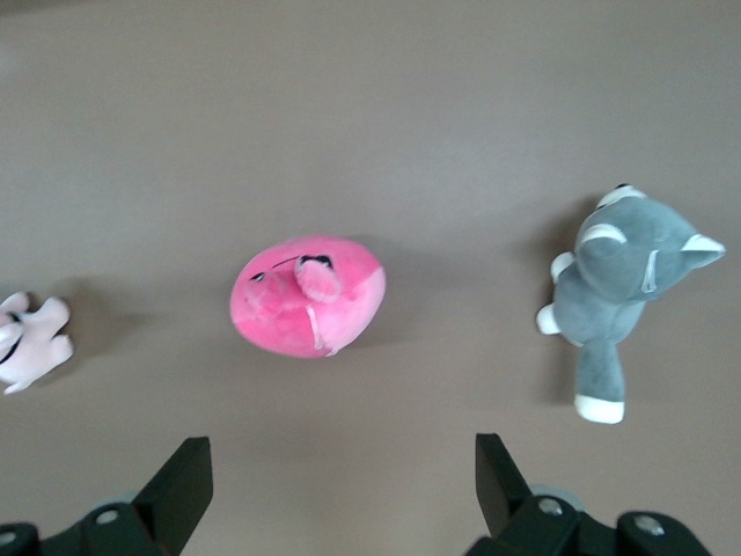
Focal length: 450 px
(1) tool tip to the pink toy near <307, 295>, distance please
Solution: 30.1 cm
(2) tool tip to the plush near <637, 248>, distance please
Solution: 41.5 cm
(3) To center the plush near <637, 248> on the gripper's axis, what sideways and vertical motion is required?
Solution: right: 28.4 cm, up: 5.8 cm
